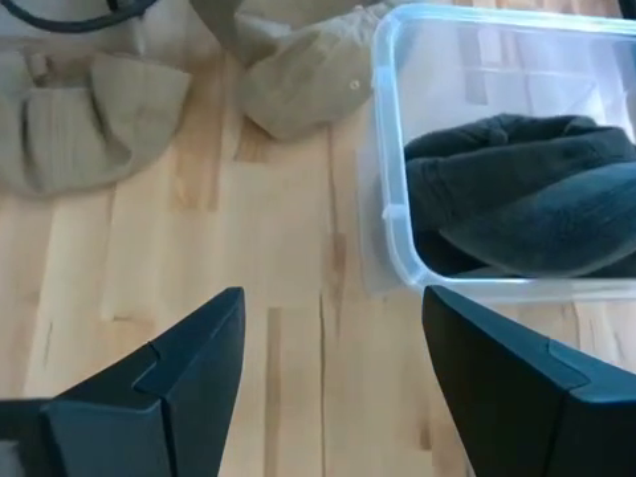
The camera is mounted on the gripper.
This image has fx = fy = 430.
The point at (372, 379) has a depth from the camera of 35.2 centimetres.
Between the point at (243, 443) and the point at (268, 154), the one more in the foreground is the point at (243, 443).
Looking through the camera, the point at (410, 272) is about 23.0 centimetres away.
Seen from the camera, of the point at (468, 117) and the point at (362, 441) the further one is the point at (468, 117).
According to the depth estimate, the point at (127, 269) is 34.7 centimetres from the camera.
